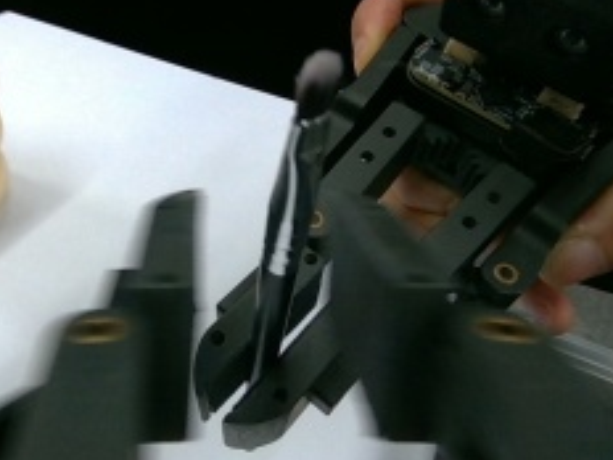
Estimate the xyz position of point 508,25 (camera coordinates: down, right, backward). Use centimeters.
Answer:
(-5.2, 5.0, -15.0)

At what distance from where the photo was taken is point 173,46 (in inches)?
38.22

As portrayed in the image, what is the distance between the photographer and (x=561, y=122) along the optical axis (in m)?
0.153

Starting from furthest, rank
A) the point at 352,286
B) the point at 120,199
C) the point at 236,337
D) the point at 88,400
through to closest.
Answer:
the point at 120,199 → the point at 236,337 → the point at 352,286 → the point at 88,400

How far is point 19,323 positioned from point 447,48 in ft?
0.774

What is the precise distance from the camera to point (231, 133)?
1.500 feet

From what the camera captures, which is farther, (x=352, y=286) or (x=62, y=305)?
(x=62, y=305)

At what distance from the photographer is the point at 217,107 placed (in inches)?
19.17

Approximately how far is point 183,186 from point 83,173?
70mm

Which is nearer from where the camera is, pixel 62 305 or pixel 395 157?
pixel 395 157

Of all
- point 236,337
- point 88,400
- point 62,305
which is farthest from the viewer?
point 62,305

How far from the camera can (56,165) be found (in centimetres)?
37.9

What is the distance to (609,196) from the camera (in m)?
0.159

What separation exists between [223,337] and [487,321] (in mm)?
62

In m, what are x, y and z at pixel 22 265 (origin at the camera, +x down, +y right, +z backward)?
(0.021, -0.160, -0.304)

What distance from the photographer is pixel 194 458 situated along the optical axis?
0.811 feet

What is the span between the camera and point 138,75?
19.91 inches

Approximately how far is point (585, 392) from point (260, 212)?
0.327 metres

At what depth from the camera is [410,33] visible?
0.175 meters

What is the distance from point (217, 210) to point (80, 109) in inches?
6.37

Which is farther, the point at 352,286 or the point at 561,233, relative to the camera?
the point at 561,233

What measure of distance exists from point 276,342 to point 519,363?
0.198 feet

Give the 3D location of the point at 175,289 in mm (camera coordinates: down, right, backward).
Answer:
(8, -18, -79)
